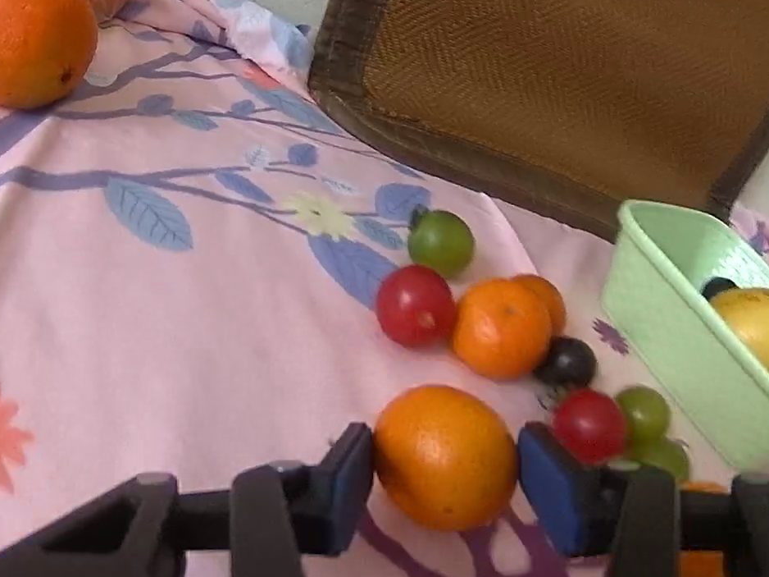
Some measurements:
[request] A helper must lay a rope straight from the camera to one object. Which requires the shortest rope, the red fruit at (414, 303) or the small orange at (446, 455)?
[reply] The small orange.
[request] To group a napkin with the light green basket at (760, 421), which side of the photo, left or right, should it be placed on?
[reply] Right.
[request] A gripper starting at the camera moves straight at a fixed speed. Which of the red fruit at (414, 303) or the small orange at (446, 455) takes less time to reach?
[reply] The small orange.
